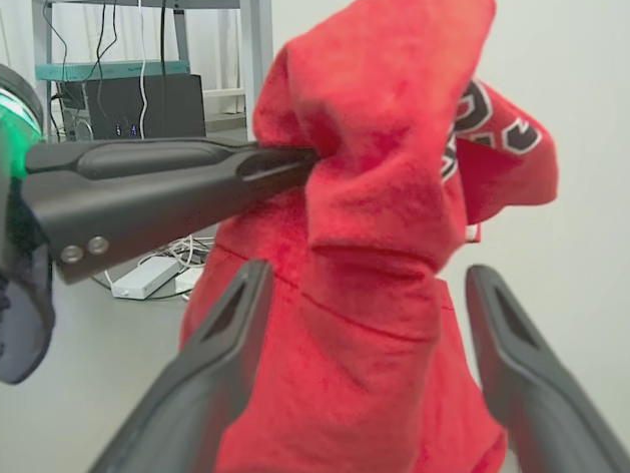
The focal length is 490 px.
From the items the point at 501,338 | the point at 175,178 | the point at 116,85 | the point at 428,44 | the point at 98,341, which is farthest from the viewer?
the point at 116,85

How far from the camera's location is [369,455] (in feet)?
0.377

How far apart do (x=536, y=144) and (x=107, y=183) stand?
0.384 ft

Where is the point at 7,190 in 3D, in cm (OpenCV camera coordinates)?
(-7.7, -1.1, 13.1)

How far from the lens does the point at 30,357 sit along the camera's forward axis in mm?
127

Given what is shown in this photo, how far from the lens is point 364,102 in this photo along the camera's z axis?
104 mm

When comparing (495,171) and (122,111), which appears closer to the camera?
(495,171)

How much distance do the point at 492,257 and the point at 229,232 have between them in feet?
1.950

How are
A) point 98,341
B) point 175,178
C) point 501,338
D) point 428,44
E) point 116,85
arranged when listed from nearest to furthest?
1. point 501,338
2. point 428,44
3. point 175,178
4. point 98,341
5. point 116,85

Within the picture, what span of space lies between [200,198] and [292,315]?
1.59 inches

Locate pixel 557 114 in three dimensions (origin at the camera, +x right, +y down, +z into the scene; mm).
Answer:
(295, -150, 573)

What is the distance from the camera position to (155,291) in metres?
1.337

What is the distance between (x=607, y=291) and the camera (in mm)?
591

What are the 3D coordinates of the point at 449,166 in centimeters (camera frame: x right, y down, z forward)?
(2.8, -1.4, 10.0)

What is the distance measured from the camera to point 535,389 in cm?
7.1

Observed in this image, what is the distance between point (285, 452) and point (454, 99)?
9.1cm

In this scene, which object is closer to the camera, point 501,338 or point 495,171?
point 501,338

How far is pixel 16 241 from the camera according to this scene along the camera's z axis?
0.123 meters

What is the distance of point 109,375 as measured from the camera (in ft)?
3.308

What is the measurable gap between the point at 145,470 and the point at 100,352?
1127mm

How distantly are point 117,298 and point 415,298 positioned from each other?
4.331 ft

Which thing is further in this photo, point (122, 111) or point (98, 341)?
point (122, 111)

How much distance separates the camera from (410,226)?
10.0 cm
